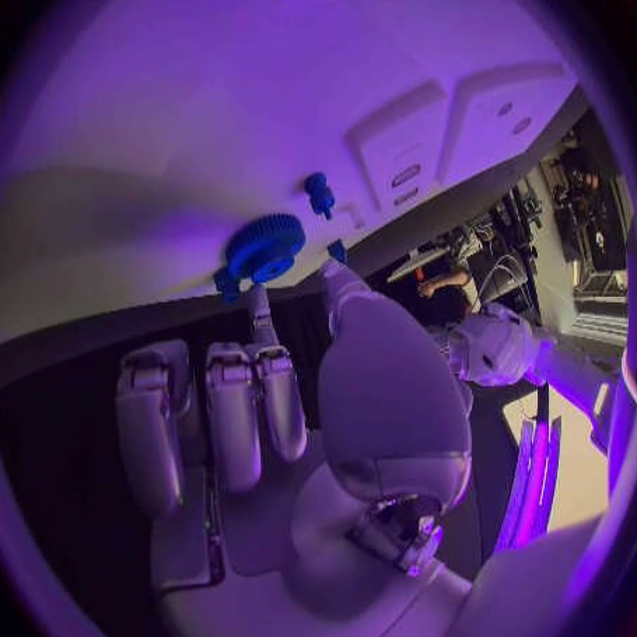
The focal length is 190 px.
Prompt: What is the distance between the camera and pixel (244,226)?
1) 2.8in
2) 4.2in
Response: 2)

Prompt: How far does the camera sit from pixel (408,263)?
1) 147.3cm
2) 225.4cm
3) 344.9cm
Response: 1)

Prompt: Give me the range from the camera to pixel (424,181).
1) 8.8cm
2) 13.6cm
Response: 2)

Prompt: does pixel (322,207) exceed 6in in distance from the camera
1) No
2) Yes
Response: 1)

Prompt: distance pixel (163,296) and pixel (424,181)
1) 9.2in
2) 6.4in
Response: 1)

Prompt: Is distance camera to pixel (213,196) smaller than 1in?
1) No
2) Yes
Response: 1)

